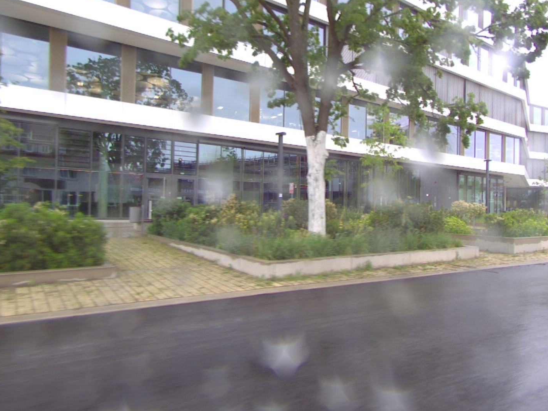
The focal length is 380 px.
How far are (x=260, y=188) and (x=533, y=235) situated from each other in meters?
16.6

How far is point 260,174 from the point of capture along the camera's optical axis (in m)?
26.4

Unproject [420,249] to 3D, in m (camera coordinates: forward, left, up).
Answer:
(9.59, -3.66, -1.07)

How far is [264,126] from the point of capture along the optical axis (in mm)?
25287

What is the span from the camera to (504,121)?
42044 millimetres

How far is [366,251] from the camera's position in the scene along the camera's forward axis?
28.1ft

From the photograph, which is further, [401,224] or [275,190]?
[275,190]

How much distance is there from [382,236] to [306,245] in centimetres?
273

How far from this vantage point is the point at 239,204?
14.7 meters

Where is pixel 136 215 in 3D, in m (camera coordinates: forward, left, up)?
(12.93, 4.65, -0.31)

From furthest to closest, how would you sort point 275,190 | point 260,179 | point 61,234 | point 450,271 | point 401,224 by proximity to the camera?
point 260,179
point 275,190
point 401,224
point 450,271
point 61,234

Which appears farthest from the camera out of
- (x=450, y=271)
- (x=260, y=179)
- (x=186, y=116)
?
(x=260, y=179)

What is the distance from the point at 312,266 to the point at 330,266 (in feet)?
1.51

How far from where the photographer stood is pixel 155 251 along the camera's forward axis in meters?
9.49

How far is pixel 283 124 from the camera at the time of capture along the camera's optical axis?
85.3ft

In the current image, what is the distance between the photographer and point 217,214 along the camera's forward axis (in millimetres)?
11671

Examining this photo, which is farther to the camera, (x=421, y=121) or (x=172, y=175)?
(x=172, y=175)

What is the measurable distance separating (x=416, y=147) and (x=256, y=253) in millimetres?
30029

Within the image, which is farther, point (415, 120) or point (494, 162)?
point (494, 162)

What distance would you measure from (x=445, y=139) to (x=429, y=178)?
27.1 metres

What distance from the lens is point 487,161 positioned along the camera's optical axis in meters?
40.5

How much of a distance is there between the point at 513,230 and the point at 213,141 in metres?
17.0

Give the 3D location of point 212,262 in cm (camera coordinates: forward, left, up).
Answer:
(826, 134, -119)
